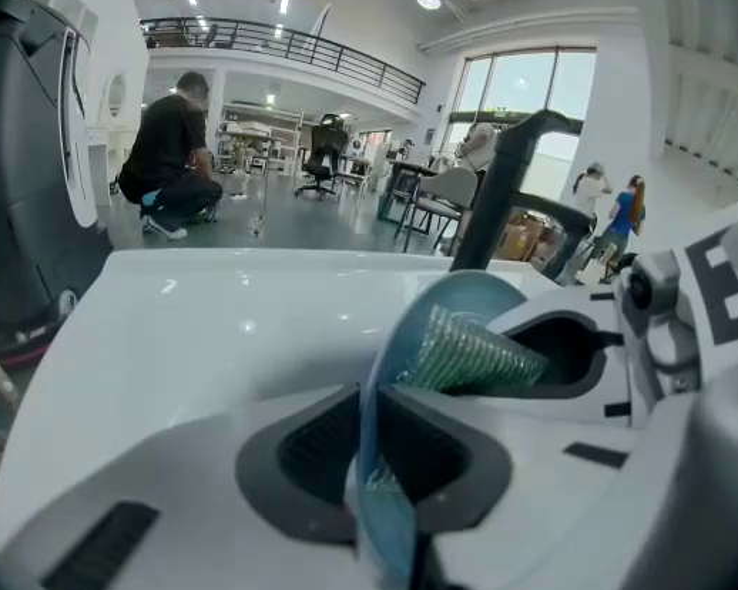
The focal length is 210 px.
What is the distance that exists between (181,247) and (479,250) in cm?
142.9

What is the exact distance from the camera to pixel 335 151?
8.193ft

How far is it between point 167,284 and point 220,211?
196.5 cm

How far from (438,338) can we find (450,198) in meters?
1.69

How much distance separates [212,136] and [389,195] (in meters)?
4.35

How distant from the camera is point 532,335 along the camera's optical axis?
0.12 m

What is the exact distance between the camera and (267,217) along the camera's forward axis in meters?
1.72

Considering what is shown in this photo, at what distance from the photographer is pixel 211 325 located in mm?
121

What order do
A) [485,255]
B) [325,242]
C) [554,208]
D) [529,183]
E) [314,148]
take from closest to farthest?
[554,208], [485,255], [325,242], [314,148], [529,183]

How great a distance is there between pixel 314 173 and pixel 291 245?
1799mm

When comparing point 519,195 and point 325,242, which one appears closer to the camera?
point 519,195

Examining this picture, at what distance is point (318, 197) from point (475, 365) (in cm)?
331.3

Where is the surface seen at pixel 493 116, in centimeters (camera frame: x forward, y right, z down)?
(340.1, 275.4, -386.0)

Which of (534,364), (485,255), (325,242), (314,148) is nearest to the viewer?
(534,364)

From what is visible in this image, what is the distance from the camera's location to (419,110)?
4.73 meters

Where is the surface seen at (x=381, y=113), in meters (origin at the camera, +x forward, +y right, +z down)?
(4.835, 0.350, -5.075)

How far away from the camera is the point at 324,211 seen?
2.30 metres

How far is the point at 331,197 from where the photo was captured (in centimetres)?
315.6

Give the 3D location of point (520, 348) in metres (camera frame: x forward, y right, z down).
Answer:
(0.121, 0.097, 0.036)

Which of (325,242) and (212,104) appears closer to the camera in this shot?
(325,242)

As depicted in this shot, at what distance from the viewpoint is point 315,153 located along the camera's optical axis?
97.93 inches

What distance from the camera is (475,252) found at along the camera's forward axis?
212 millimetres

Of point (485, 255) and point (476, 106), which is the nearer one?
point (485, 255)
